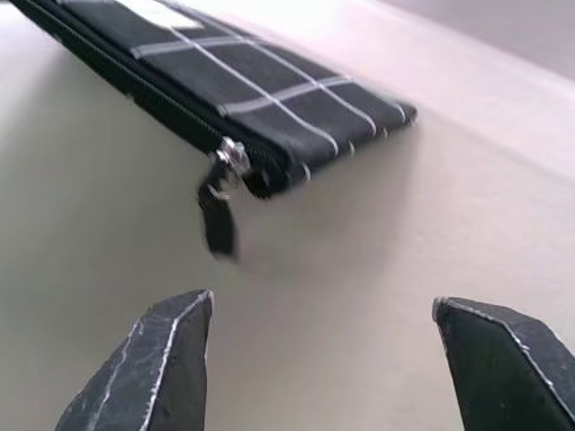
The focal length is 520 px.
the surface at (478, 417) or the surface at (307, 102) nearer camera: The surface at (478, 417)
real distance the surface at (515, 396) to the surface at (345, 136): 118 mm
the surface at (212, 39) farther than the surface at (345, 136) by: 28 mm
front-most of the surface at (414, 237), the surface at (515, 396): The surface at (515, 396)
